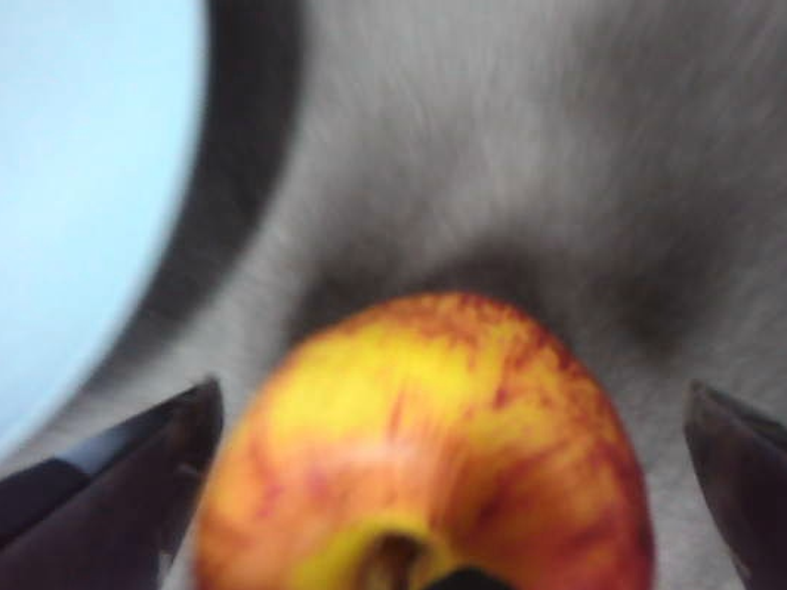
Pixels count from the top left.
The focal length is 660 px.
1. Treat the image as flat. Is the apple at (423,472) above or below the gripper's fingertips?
Below
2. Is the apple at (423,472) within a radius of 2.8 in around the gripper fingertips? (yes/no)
Yes
